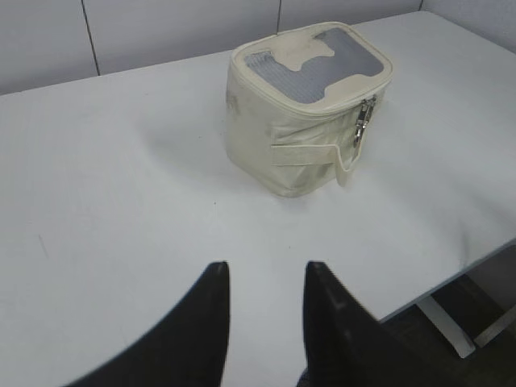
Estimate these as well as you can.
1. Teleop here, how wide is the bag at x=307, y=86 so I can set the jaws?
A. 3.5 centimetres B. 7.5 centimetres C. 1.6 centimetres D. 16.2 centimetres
D
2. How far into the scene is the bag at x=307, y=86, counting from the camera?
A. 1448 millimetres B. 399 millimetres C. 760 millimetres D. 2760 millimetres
B
